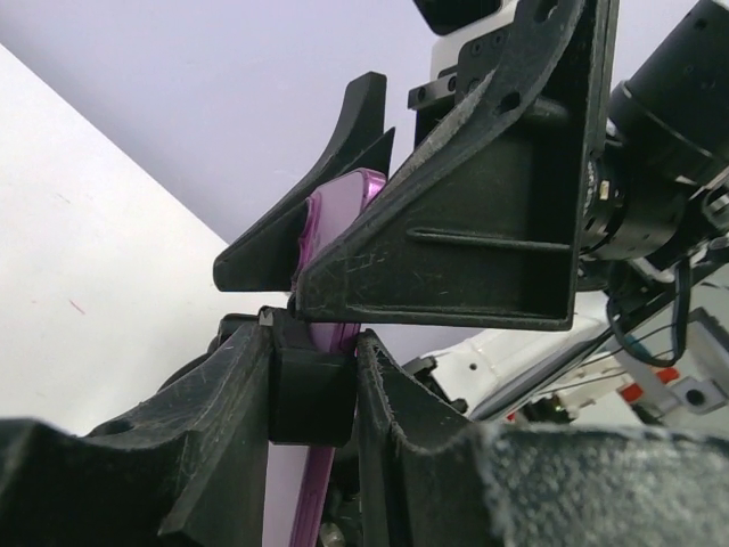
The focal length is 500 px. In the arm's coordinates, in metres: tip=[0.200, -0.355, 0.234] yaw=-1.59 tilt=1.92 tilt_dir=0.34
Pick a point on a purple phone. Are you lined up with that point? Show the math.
Purple phone: pixel (338, 199)
Going straight down, the gripper lands at: (314, 333)
Error right in the picture ≈ -0.019 m (as if seen from straight overhead; perspective puts the point's pixel right of the landing spot)
Error up in the picture ≈ 0.029 m
Picture right, in the arm's axes = (cos(yaw), sin(yaw)) = (cos(-1.59), sin(-1.59)) = (-0.019, -1.000)
Picture up, in the arm's axes = (-sin(yaw), cos(yaw)) = (1.000, -0.019)
Move = error right * picture right + error up * picture up = -0.019 * (-0.019, -1.000) + 0.029 * (1.000, -0.019) = (0.029, 0.018) m
New position = tip + move = (0.200, -0.355) + (0.029, 0.018) = (0.229, -0.337) m
Distance to move = sqrt(0.029^2 + 0.018^2) = 0.034 m
Lined up (within 0.02 m)? 0.034 >= 0.02, so no
